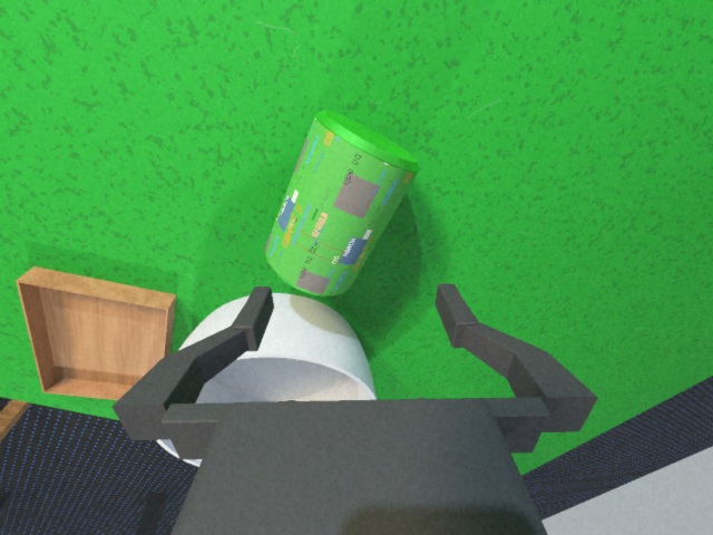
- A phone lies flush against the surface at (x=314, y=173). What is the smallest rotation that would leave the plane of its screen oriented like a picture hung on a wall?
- 42°
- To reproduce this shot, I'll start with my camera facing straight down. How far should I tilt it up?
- 36°
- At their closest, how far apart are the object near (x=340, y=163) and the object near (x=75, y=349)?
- 120 mm
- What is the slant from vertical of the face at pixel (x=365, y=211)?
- 77°
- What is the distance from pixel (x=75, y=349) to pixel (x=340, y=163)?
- 348 mm
